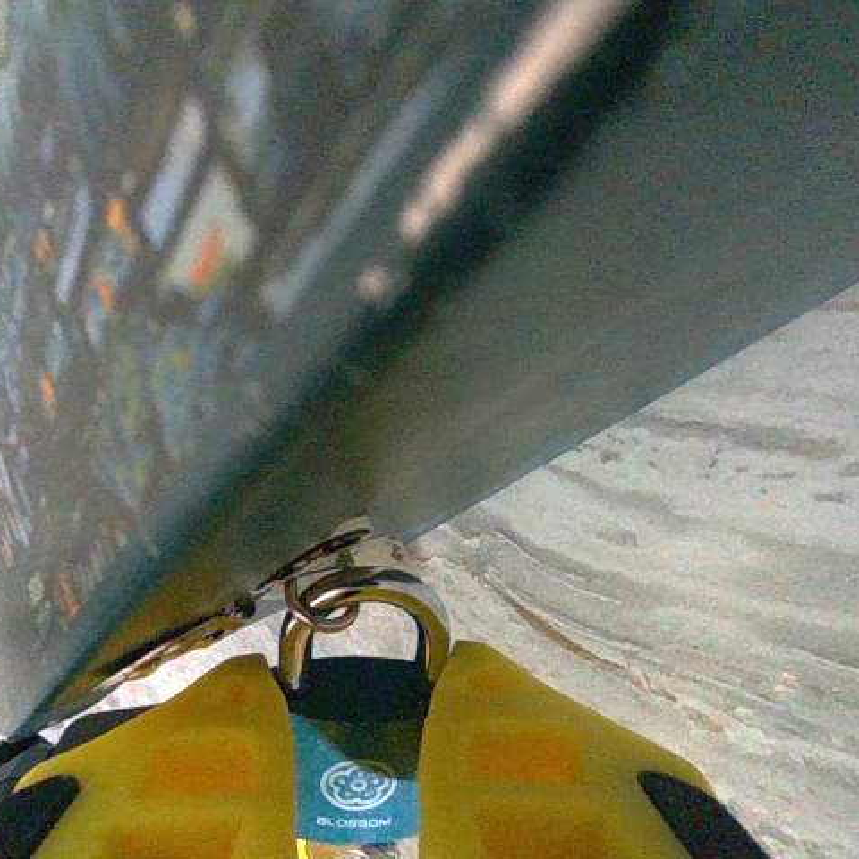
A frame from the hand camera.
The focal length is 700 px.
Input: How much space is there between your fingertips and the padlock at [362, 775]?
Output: The fingertips are 0.011 m from the padlock at [362, 775].
